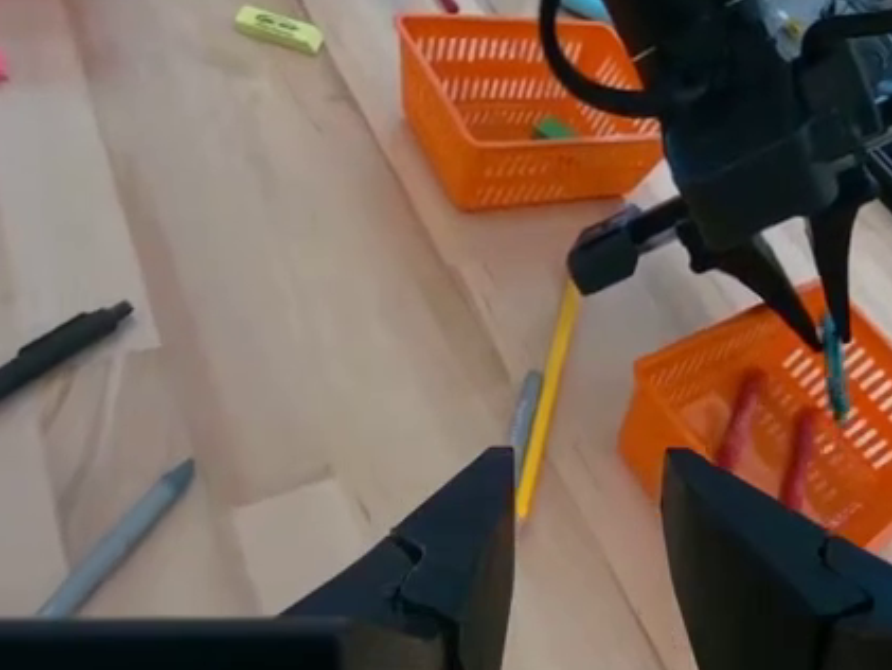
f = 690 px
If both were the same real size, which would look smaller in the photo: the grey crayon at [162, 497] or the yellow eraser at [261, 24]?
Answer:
the yellow eraser
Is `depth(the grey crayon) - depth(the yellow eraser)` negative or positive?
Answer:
negative
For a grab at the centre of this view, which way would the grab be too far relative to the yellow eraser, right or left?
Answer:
right
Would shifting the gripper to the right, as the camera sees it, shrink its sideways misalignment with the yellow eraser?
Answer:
no
